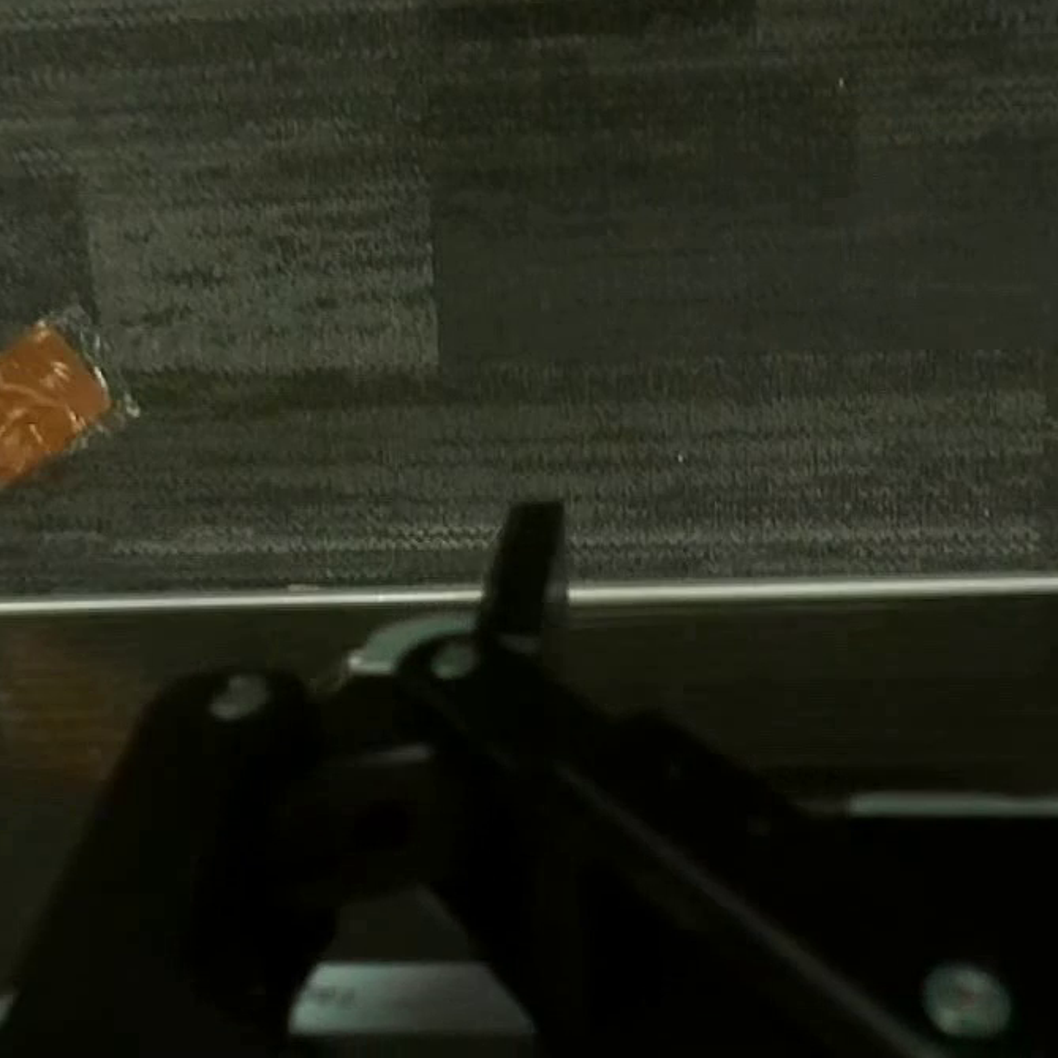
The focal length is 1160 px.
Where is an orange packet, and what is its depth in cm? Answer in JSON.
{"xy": [26, 405], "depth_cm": 103.9}
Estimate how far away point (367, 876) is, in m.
0.114
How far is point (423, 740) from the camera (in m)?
0.108
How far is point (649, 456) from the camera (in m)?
0.979
